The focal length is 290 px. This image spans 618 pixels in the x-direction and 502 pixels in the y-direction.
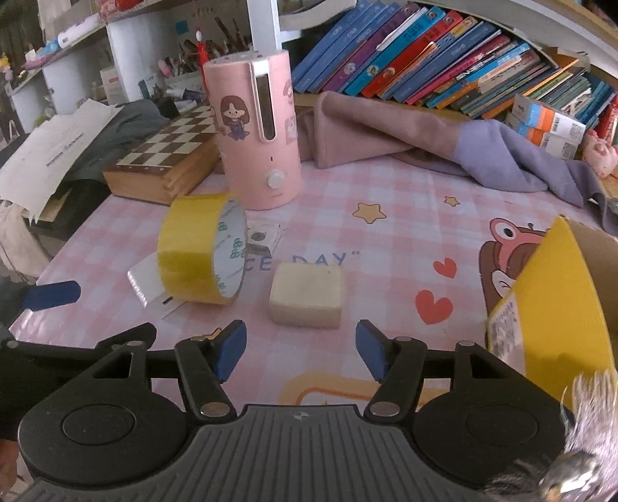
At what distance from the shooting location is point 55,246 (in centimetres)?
37.6

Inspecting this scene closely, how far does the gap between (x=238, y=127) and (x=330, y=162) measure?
0.151m

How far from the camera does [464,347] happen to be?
0.259 ft

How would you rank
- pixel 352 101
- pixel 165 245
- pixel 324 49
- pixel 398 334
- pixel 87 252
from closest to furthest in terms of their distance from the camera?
pixel 165 245
pixel 398 334
pixel 87 252
pixel 352 101
pixel 324 49

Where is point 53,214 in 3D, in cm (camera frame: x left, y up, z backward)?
(41.0, 7.2, -34.8)

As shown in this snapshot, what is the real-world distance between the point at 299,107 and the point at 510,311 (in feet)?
1.360

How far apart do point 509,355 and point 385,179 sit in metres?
0.253

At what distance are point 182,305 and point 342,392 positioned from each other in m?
0.152

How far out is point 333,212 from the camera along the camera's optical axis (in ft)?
0.995

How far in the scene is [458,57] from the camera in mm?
333

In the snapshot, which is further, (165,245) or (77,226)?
(77,226)

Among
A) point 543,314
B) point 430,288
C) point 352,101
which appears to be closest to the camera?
point 543,314

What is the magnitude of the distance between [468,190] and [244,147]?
0.918ft

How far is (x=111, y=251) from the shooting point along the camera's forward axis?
0.291 m

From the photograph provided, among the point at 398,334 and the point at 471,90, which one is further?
the point at 471,90

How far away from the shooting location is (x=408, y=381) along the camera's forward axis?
6.7 cm

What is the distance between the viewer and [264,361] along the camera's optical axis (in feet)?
0.657

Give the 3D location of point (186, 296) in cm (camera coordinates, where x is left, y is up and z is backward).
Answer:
(8.3, -2.9, -20.1)

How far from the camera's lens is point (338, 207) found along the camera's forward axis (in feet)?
1.011

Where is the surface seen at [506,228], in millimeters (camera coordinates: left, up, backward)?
(-242, 34, -274)

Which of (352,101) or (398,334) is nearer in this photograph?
(398,334)

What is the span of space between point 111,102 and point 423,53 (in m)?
0.771

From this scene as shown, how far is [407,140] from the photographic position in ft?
1.096
